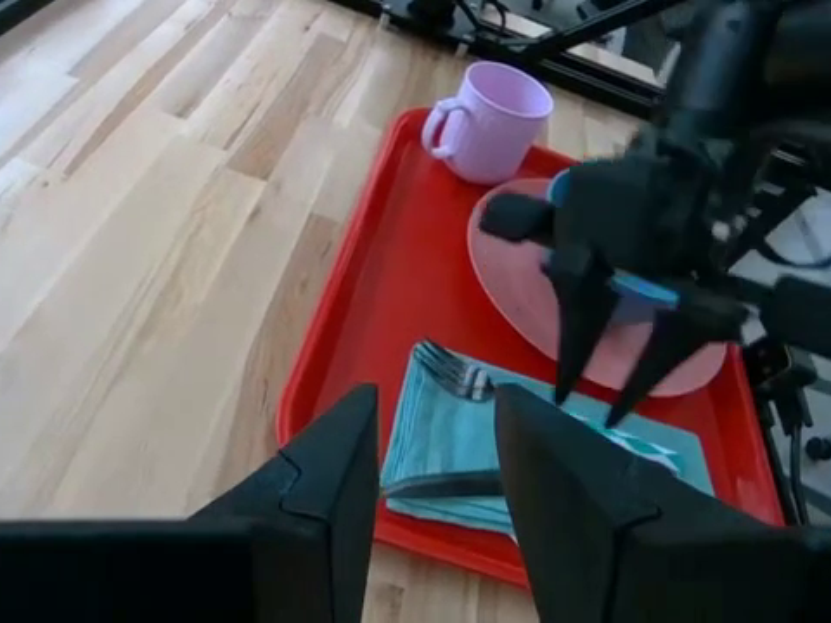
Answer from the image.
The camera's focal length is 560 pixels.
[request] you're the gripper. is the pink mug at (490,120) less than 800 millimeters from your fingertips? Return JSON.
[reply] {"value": true}
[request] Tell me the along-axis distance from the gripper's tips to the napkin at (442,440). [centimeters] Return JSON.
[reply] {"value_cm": 22.4}
